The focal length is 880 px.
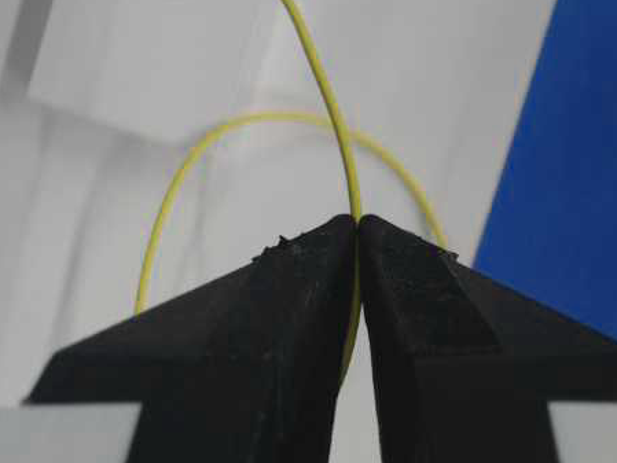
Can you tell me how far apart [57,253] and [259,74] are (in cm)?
8.1

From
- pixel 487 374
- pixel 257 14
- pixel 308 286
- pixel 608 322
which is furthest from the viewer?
pixel 608 322

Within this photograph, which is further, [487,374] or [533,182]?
[533,182]

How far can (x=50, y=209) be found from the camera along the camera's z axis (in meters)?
0.264

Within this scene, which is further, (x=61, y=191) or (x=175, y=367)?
(x=61, y=191)

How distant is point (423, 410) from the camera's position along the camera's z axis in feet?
0.237

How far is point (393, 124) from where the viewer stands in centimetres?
27.1

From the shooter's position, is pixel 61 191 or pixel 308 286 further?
pixel 61 191

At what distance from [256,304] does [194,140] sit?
15.8cm

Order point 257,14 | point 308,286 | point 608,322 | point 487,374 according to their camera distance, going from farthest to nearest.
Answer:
point 608,322, point 257,14, point 308,286, point 487,374

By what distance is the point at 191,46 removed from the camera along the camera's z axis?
0.803 ft

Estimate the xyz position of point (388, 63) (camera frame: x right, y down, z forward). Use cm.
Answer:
(2.5, -5.2, 26.9)

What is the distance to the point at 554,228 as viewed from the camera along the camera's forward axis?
286 millimetres

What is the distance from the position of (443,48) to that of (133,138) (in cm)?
9.9

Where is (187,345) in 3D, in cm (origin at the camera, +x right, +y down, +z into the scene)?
(-1.1, 1.1, 8.2)

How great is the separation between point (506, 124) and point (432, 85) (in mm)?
27

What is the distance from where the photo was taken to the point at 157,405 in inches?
2.86

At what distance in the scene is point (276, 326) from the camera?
8.8cm

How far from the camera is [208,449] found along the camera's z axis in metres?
0.068

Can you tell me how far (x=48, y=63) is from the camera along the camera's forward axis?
0.243 meters

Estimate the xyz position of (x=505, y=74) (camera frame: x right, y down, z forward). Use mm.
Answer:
(62, -50, 274)

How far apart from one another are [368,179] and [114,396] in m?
0.203
